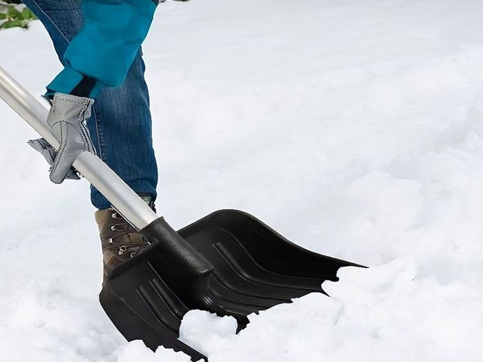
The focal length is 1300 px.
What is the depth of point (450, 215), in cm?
293.1
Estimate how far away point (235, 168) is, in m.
3.51
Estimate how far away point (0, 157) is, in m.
3.57
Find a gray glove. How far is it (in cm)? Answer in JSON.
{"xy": [65, 135], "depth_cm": 246.3}
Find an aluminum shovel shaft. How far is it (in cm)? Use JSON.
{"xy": [21, 101], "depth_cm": 252.9}
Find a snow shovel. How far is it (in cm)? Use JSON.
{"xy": [171, 259], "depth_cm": 254.1}
